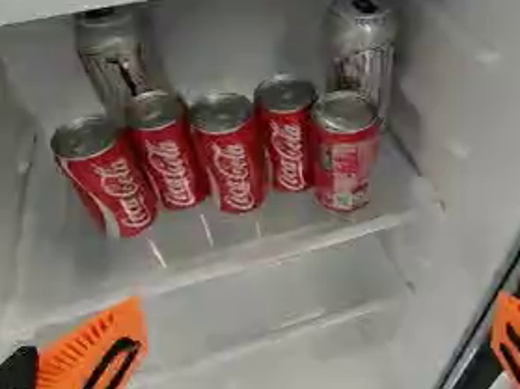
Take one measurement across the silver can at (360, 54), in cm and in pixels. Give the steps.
Real span ≈ 5.5 cm
Endpoints: (329, 51), (392, 58)
Apparent span = √((392 - 329)² + (58 - 51)²) = 63 px
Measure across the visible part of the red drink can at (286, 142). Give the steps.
Real span ≈ 10.8 cm
Endpoints: (286, 75), (286, 190)
Apparent span = 190 - 75 = 115 px
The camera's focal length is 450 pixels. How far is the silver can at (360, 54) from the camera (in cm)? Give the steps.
Distance from the camera = focal length × real span / apparent span = 450 × 5.5 / 63 = 39.3 cm
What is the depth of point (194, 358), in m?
0.512
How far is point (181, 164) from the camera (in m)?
0.392
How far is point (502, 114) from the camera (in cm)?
31.0
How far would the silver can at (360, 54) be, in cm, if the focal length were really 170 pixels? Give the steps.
Distance from the camera = focal length × real span / apparent span = 170 × 5.5 / 63 = 14.8 cm
